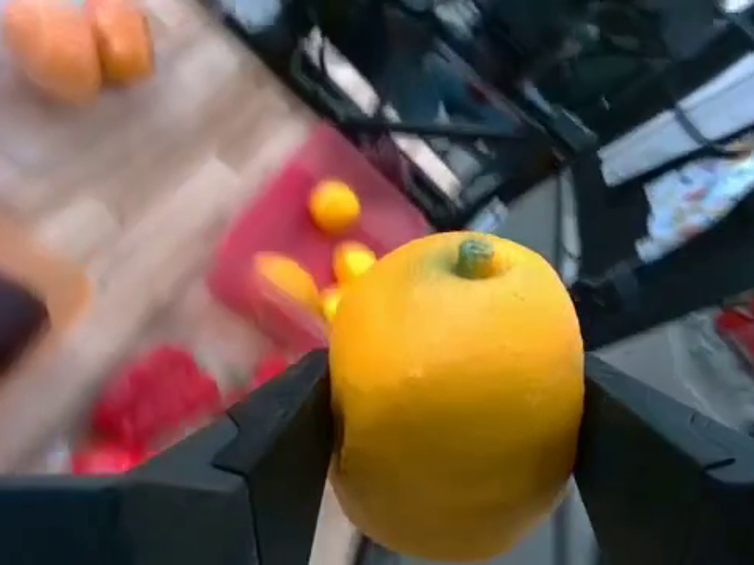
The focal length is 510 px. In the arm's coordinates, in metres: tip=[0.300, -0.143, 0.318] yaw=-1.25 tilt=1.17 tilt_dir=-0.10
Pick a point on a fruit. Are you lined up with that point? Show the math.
Fruit: at (456, 390)
Where the gripper would land if lowered straight down: (449, 375)
Error right in the image ≈ -0.020 m
Error up in the image ≈ -0.016 m
Image right, in the arm's axes = (cos(yaw), sin(yaw)) = (cos(-1.25), sin(-1.25)) = (0.315, -0.949)
Image up, in the arm's axes = (-sin(yaw), cos(yaw)) = (0.949, 0.315)
Move = error right × image right + error up × image up = -0.020 × (0.315, -0.949) + (-0.016) × (0.949, 0.315) = (-0.021, 0.014) m
Target = tip + move = (0.300, -0.143) + (-0.021, 0.014) = (0.279, -0.129) m
Distance to move = √((-0.021)² + 0.014²) = 0.025 m
Lined up (within 0.02 m)? 0.025 ≥ 0.02, so no
